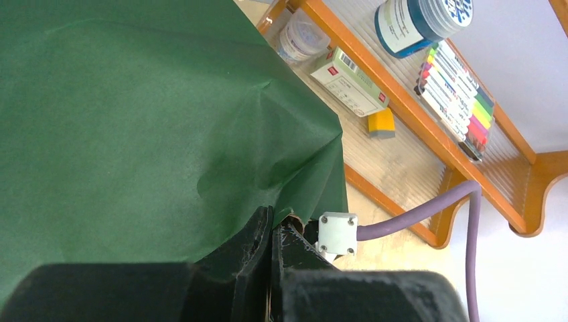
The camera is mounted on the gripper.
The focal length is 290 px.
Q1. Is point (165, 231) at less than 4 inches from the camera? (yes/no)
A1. No.

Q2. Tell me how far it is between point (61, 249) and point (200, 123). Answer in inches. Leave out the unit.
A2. 4

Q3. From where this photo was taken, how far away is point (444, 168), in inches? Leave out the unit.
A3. 24

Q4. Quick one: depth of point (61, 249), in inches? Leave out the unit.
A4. 6

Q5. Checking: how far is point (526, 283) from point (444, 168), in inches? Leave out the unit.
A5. 10

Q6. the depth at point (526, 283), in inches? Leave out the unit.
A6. 21

